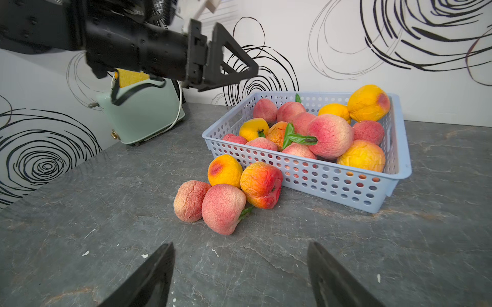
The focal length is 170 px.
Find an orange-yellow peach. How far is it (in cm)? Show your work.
Location: (262, 177)
Endpoints: (240, 179), (280, 190)
Span in the image = √((280 − 240)² + (190 − 179)²) = 41 px
True span ≈ 7.0 cm
Depth = focal length × true span / span in the image = 170 × 7.0 / 41 = 29.0 cm
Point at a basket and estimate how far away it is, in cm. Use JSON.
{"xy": [357, 188], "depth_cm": 24.2}
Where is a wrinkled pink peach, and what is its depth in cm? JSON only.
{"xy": [328, 127], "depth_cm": 25.9}
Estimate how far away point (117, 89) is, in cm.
50.6
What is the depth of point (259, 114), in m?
0.476
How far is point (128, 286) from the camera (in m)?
0.063
